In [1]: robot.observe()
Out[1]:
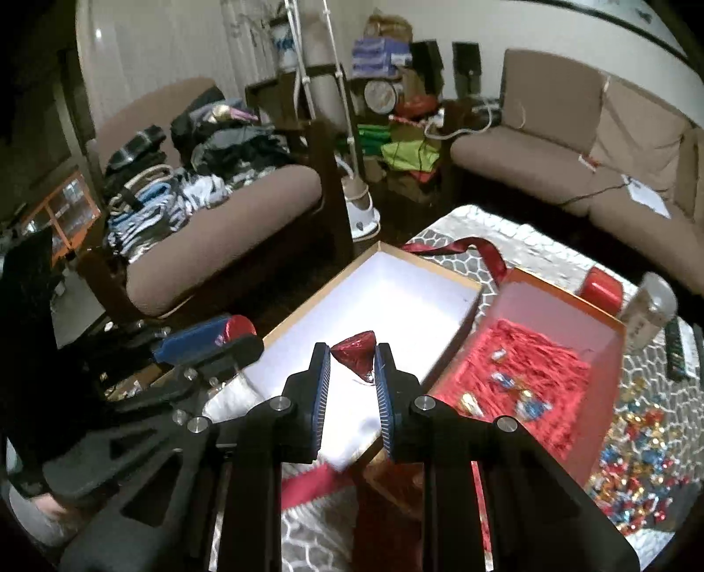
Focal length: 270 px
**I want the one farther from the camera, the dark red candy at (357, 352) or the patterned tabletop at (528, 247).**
The patterned tabletop, I'd say.

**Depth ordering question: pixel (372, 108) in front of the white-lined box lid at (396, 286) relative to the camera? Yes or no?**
No.

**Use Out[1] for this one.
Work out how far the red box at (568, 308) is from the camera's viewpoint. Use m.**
Depth: 0.217 meters.

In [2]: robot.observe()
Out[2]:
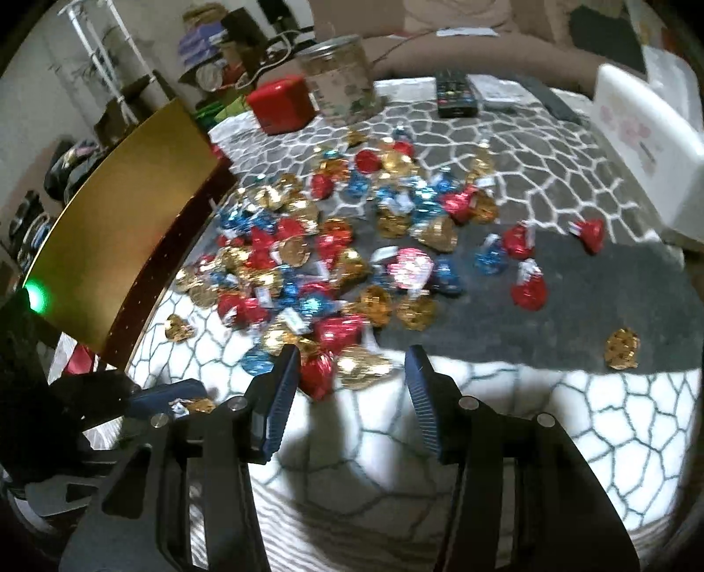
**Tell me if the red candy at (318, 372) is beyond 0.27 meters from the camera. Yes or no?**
No.

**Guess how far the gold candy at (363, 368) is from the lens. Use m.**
0.120 meters.

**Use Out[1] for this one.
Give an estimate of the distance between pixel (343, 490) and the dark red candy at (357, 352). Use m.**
About 0.221 meters.

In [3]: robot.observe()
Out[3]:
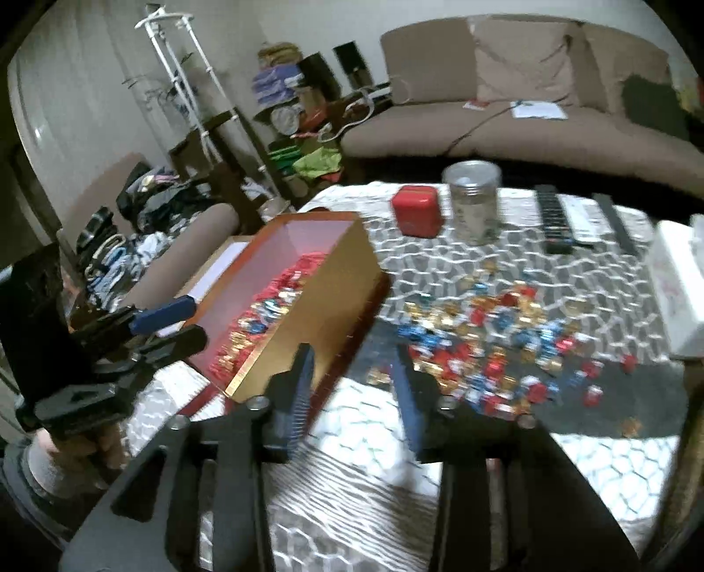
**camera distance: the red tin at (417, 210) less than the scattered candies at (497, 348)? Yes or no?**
No.

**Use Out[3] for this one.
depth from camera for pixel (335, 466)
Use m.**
Depth: 0.245 meters.

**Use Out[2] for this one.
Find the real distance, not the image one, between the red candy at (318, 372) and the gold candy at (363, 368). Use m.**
About 0.024 meters apart.

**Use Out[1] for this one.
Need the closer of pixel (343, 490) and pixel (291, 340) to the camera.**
Pixel (343, 490) is closest.

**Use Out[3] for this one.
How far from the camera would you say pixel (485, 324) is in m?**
0.300 meters from the camera.

